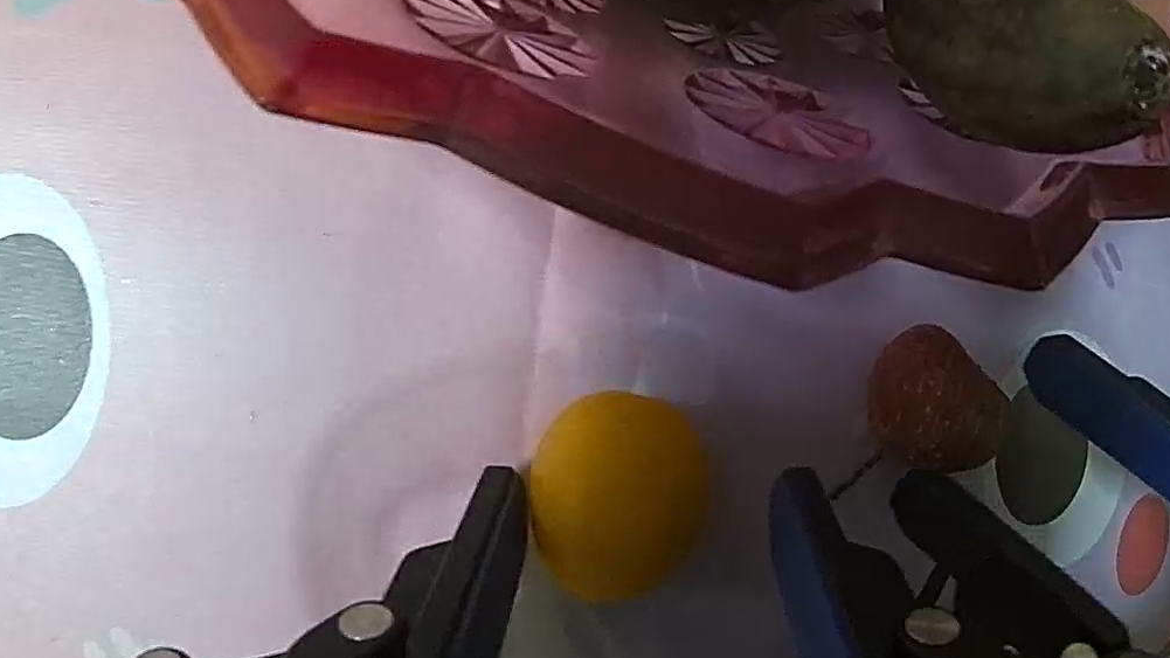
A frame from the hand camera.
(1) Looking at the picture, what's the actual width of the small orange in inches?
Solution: ~1.2 inches
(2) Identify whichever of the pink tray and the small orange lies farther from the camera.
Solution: The small orange
